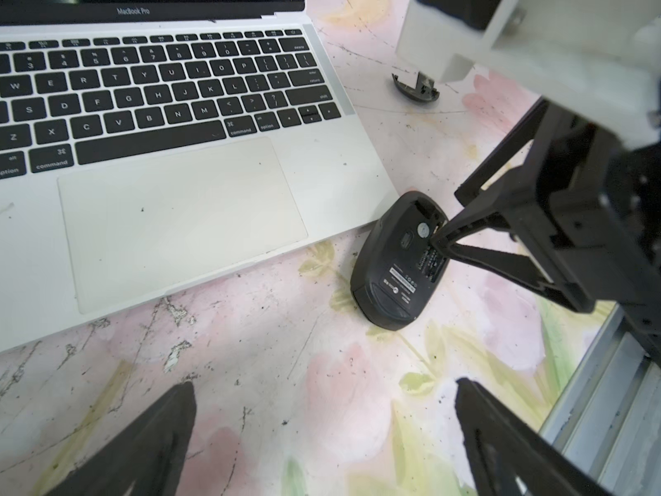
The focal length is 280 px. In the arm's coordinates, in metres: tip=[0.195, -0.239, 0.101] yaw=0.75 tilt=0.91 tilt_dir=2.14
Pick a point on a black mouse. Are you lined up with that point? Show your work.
Black mouse: at (394, 275)
Spot straight below the gripper: (293, 387)
Error right in the picture ~ 0.060 m
Error up in the picture ~ 0.063 m
Picture right, in the arm's axes = (cos(yaw), sin(yaw)) = (cos(0.75), sin(0.75)) = (0.732, 0.682)
Picture up, in the arm's axes = (-sin(yaw), cos(yaw)) = (-0.682, 0.732)
Move = error right * picture right + error up * picture up = 0.060 * (0.732, 0.682) + 0.063 * (-0.682, 0.732) = (0.001, 0.087) m
Target = tip + move = (0.195, -0.239) + (0.001, 0.087) = (0.196, -0.152) m
Length of the move = sqrt(0.001**2 + 0.087**2) = 0.087 m
Lined up (within 0.02 m)? 0.087 >= 0.02, so no
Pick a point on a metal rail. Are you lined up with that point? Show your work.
Metal rail: at (603, 412)
Spot straight below the gripper: (293, 387)
Error right in the picture ~ 0.250 m
Error up in the picture ~ -0.019 m
Picture right, in the arm's axes = (cos(yaw), sin(yaw)) = (cos(0.75), sin(0.75)) = (0.732, 0.682)
Picture up, in the arm's axes = (-sin(yaw), cos(yaw)) = (-0.682, 0.732)
Move = error right * picture right + error up * picture up = 0.250 * (0.732, 0.682) + (-0.019) * (-0.682, 0.732) = (0.196, 0.157) m
Target = tip + move = (0.195, -0.239) + (0.196, 0.157) = (0.391, -0.082) m
Length of the move = sqrt(0.196**2 + 0.157**2) = 0.251 m
Lined up (within 0.02 m)? 0.251 >= 0.02, so no
